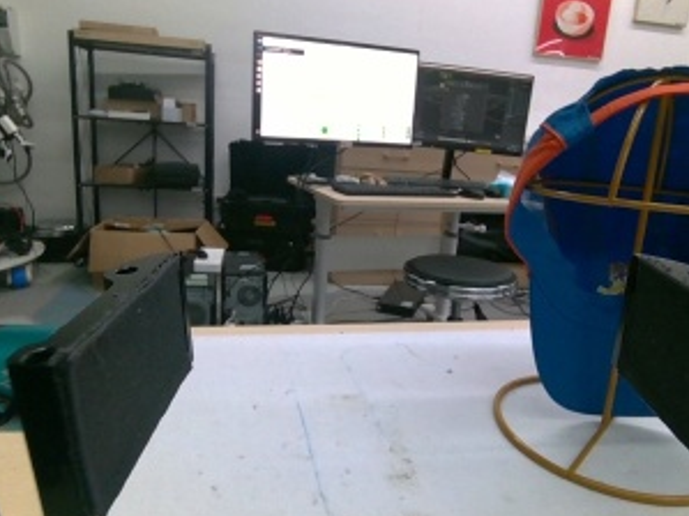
what is distance between the spot at pixel [390, 332] and the spot at pixel [485, 33]
[meters] Just the number.
3.16

Which is nearer to us in this shot, the spot at pixel [436, 49] or the spot at pixel [475, 266]?
spot at pixel [475, 266]

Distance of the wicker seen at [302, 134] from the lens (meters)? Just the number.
can't see any wicker

At what distance from the camera does the cap seen at [660, 240] appear (meters)? Just the number.
0.37

